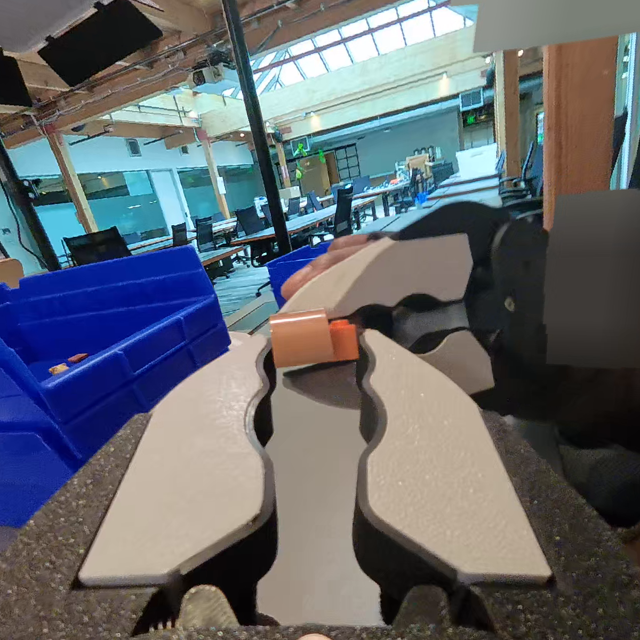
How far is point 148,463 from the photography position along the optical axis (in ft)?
0.26

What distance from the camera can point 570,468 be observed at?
0.29 metres

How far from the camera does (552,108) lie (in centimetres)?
147.5

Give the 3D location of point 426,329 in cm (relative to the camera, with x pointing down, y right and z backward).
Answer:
(0.7, 4.7, -19.4)

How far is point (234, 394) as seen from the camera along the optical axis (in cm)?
9.8

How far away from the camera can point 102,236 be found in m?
3.29

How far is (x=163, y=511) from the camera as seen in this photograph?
6.8 cm

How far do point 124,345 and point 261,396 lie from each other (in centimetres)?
25.3

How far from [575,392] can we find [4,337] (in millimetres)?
587

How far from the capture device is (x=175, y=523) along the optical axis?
0.07 m

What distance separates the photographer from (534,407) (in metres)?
0.27

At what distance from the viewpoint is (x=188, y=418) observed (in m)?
0.09

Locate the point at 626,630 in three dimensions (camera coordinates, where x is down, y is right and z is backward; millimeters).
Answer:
(41, 40, -52)

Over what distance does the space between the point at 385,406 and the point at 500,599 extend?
0.04m

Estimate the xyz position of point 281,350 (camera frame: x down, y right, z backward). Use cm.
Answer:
(1.0, -1.1, -12.1)
